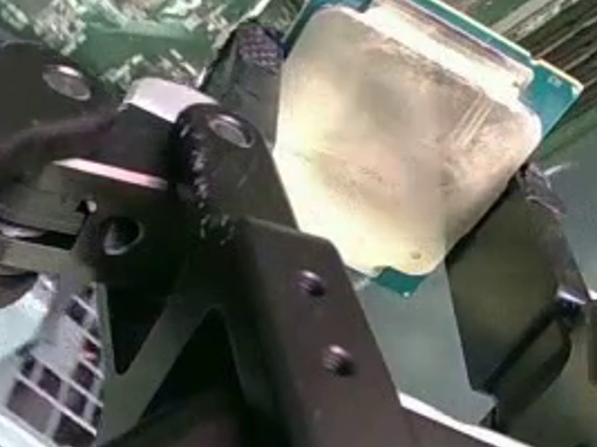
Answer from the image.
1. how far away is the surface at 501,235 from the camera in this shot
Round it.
14 centimetres.
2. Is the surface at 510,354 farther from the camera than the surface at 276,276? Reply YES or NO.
YES.
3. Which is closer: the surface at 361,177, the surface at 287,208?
The surface at 287,208.
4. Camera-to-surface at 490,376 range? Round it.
13 centimetres.
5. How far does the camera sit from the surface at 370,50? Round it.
13 centimetres.
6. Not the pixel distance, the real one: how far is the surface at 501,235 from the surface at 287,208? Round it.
5 centimetres.
